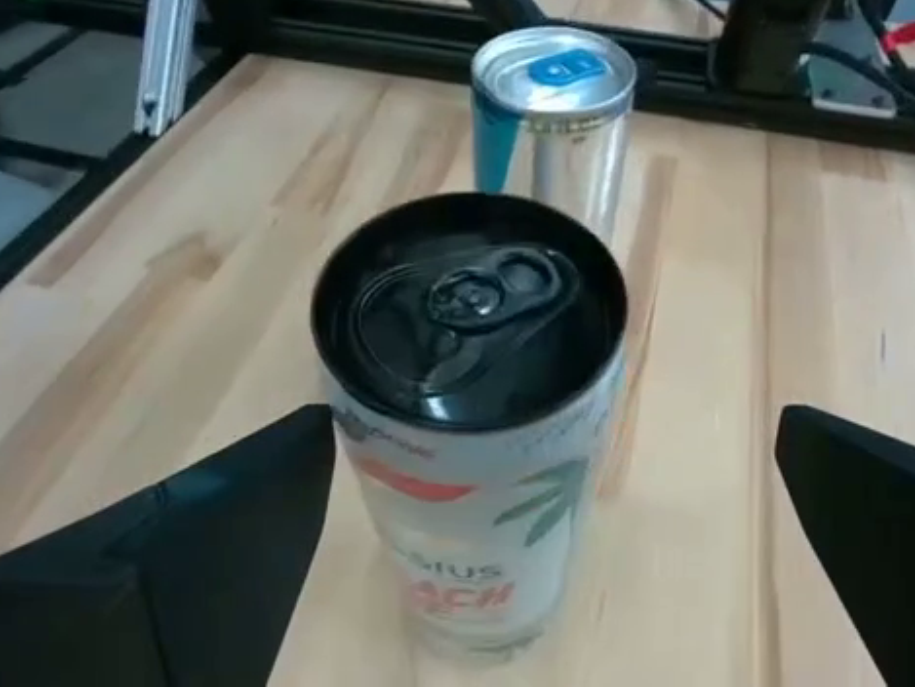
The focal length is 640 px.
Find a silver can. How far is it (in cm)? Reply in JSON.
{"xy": [553, 73], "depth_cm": 20.0}
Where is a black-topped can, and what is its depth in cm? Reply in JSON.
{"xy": [467, 317], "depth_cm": 10.8}
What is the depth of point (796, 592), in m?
0.228
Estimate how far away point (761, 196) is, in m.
0.372
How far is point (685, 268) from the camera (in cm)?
33.2
